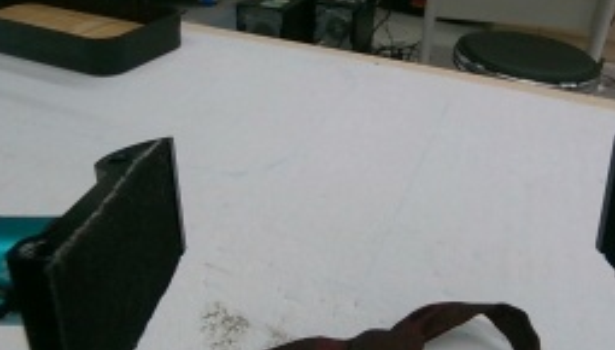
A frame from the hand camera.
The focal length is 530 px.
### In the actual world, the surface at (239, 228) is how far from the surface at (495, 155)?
163 mm.

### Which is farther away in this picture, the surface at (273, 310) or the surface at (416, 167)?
The surface at (416, 167).

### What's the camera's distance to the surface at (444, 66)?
2232 mm.

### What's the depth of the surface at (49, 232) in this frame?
70 mm.

